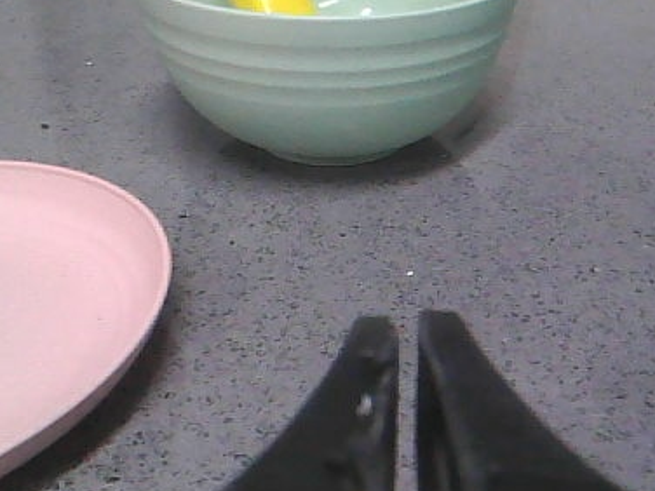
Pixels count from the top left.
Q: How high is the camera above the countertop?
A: 20.6 cm
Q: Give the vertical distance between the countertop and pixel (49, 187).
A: 2.1 cm
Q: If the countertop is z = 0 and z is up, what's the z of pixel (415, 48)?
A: 8.0 cm
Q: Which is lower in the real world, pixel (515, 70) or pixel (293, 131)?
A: Pixel (515, 70)
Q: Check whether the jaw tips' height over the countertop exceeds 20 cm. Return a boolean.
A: False
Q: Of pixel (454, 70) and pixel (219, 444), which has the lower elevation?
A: Pixel (219, 444)
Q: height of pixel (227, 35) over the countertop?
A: 8.6 cm
